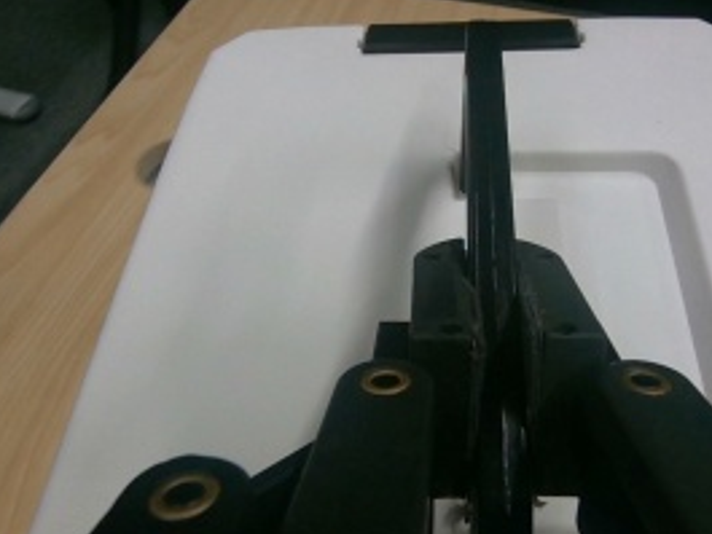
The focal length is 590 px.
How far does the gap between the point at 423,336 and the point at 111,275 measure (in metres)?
0.353

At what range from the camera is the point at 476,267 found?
97mm

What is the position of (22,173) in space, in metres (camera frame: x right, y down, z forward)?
(-0.735, -0.209, 1.394)

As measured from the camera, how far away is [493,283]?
9.5 cm

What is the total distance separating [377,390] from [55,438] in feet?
1.037

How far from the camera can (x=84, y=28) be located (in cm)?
170.8

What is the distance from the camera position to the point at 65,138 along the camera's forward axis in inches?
57.01

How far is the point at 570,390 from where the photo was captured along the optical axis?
76mm

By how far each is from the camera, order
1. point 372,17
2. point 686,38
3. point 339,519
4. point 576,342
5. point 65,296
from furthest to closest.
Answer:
1. point 372,17
2. point 65,296
3. point 686,38
4. point 576,342
5. point 339,519

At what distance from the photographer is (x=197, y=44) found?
1.730 feet

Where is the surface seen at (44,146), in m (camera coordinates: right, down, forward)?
(-0.711, -0.278, 1.438)

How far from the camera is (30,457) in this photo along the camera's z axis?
327 mm

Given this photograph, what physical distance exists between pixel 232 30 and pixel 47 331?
30.6 centimetres

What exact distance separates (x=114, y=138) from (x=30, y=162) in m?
1.102

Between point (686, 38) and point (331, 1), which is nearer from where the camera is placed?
point (686, 38)

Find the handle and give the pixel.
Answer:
[490,191]

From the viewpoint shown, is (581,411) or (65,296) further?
(65,296)

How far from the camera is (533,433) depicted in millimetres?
78
